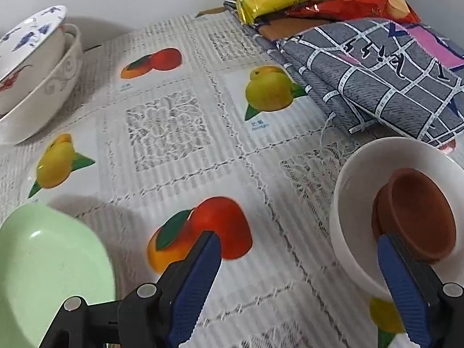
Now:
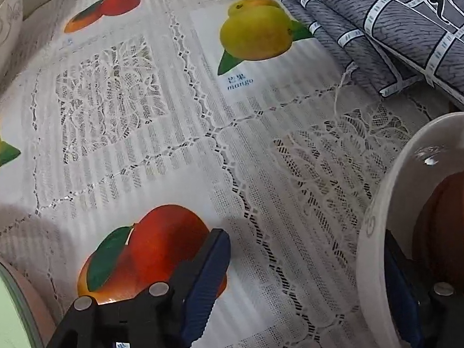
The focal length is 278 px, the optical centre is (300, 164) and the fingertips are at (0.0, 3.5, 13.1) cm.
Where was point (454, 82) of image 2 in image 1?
[392, 120]
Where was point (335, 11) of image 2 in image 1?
[321, 78]
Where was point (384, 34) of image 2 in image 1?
[350, 93]
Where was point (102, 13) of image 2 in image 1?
[152, 67]
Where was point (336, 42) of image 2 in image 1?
[321, 99]
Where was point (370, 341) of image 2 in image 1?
[345, 286]
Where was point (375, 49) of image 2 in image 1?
[346, 102]
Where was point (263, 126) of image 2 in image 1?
[275, 153]
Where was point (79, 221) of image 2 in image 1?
[149, 207]
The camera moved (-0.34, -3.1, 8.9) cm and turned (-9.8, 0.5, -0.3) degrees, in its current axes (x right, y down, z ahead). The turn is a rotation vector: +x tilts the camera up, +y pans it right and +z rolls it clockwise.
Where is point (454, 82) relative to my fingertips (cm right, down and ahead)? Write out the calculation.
Same point in image 1: (392, 120)
Lens distortion: too large to triangulate
Depth ≈ 12.0 cm
Right of the camera ≈ 7.8 cm
Down from the camera ≈ -4.1 cm
Offset = (right, down, depth) - fingertips = (7.8, -4.1, 12.0) - (0.0, 3.5, 13.1) = (7.8, -7.6, -1.1) cm
Is that point where the fingertips would close? no
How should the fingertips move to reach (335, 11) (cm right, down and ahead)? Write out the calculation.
Same point in image 1: (321, 78)
Lens distortion: too large to triangulate
Depth ≈ 15.5 cm
Right of the camera ≈ 2.2 cm
Down from the camera ≈ -9.6 cm
Offset = (right, down, depth) - fingertips = (2.2, -9.6, 15.5) - (0.0, 3.5, 13.1) = (2.2, -13.1, 2.4) cm
Is that point where the fingertips would close? no
